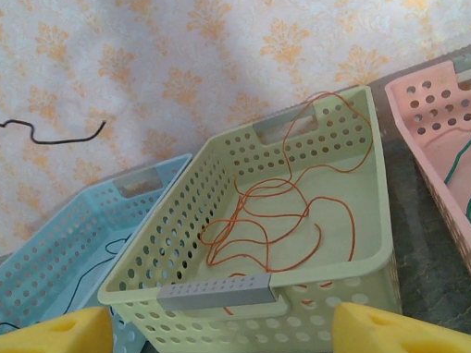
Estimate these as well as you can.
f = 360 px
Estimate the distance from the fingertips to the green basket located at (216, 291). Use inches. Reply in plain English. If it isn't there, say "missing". Around 4.8 in, I'd say.
